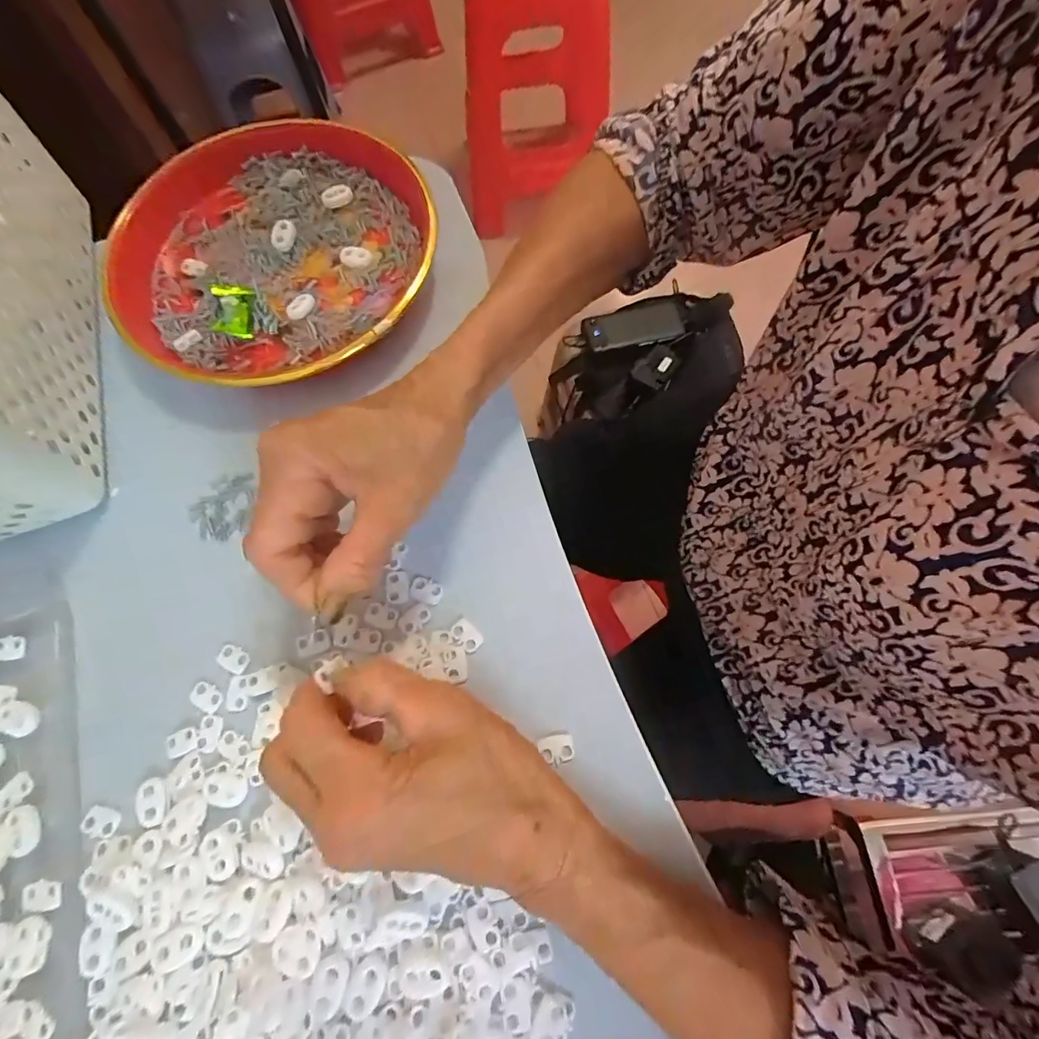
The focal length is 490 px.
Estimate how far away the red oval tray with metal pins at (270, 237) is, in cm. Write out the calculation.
Edge pixels: (103, 254), (434, 252)
Real size ≈ 23.0 cm
Size in the image = √((434 − 103)² + (254 − 252)²) = 331 px
Depth = focal length × real size ÷ size in the image = 490 × 23.0 ÷ 331 = 34.0 cm
